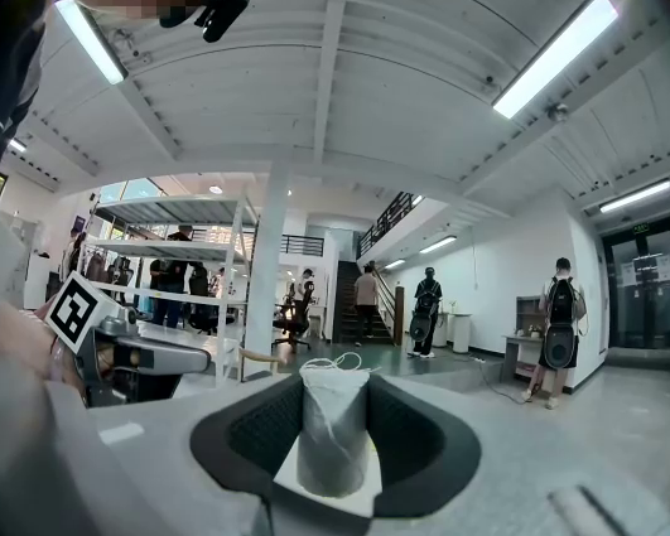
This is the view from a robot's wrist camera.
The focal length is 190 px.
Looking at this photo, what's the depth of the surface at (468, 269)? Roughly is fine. 3.5 metres
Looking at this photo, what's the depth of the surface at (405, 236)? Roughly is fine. 4.1 metres
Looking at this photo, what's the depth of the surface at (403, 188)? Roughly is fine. 2.4 metres
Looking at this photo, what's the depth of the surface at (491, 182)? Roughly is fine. 2.2 metres
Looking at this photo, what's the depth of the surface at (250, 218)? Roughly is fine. 1.9 metres
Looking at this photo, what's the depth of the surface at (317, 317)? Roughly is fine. 4.5 metres
